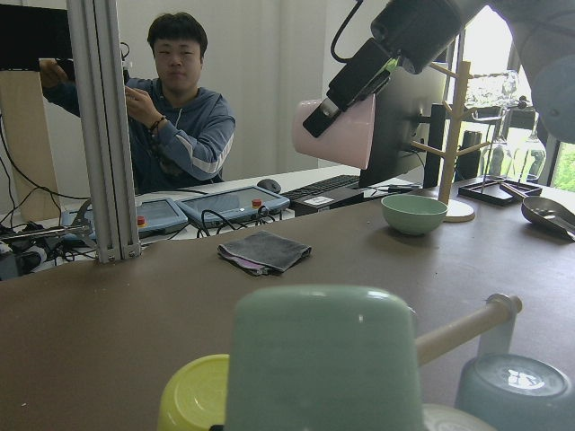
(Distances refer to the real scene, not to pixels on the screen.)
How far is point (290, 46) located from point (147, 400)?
245.6cm

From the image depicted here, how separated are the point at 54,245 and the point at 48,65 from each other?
500 mm

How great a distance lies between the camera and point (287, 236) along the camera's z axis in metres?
0.826

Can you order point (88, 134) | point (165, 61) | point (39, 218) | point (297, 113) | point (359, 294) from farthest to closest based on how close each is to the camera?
point (165, 61)
point (39, 218)
point (88, 134)
point (297, 113)
point (359, 294)

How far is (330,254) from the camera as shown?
0.754m

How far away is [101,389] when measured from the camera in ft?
1.396

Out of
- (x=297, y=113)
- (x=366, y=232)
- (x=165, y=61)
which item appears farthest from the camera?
(x=165, y=61)

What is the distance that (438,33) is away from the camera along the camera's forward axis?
39.0 cm

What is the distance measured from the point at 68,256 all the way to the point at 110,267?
0.342 m

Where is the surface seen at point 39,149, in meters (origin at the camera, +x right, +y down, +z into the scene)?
(-0.668, -0.184, 1.119)

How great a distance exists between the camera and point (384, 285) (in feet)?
2.132

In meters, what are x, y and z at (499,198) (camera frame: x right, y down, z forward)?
(0.540, -0.049, 1.065)

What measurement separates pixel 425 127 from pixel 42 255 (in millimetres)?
1078

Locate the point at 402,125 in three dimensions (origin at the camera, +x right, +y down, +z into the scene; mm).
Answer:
(319, -258, 1161)

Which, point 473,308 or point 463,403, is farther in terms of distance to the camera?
point 473,308

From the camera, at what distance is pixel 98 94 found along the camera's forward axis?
1.996 ft

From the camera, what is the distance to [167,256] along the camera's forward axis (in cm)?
72.4

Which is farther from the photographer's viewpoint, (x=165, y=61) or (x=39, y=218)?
(x=165, y=61)

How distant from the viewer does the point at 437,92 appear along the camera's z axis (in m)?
1.262

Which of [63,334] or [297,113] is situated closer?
[297,113]

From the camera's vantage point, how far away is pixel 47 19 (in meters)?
1.035

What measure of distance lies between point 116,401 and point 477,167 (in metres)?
1.271

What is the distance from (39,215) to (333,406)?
1275 millimetres
